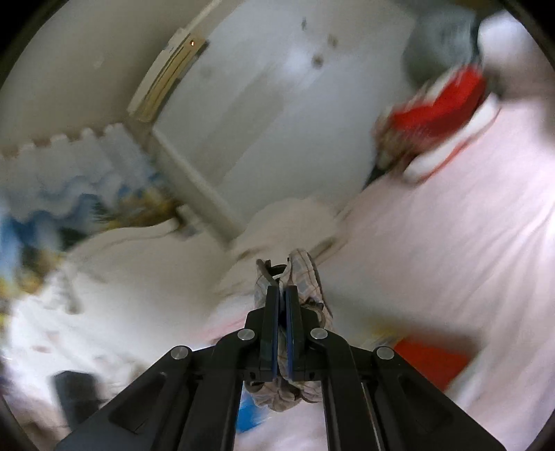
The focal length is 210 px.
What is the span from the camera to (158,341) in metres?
0.694

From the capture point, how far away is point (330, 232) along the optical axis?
2.367ft

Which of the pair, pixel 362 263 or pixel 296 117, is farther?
pixel 296 117

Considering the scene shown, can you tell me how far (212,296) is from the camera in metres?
1.056

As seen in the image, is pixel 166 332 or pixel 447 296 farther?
pixel 166 332

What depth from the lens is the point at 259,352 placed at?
73mm

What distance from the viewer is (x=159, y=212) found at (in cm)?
113.9

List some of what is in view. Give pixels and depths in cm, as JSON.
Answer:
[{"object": "pouch", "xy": [304, 277], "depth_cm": 13.8}]

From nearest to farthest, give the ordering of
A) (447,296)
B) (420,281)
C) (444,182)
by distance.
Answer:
(447,296) → (420,281) → (444,182)

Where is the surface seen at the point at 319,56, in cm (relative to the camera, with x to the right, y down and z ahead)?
(21.3, -99.2, 84.7)

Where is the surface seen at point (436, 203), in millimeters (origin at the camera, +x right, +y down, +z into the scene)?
(384, -82, 418)

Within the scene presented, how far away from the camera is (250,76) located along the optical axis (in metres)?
0.972

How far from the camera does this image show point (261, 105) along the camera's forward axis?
1.044 meters

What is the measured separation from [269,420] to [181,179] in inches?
56.41

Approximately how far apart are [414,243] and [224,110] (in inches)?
47.62

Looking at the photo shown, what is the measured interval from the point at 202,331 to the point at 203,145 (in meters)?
1.083

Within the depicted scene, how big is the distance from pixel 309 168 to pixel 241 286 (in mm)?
725

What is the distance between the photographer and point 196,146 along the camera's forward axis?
4.002 ft
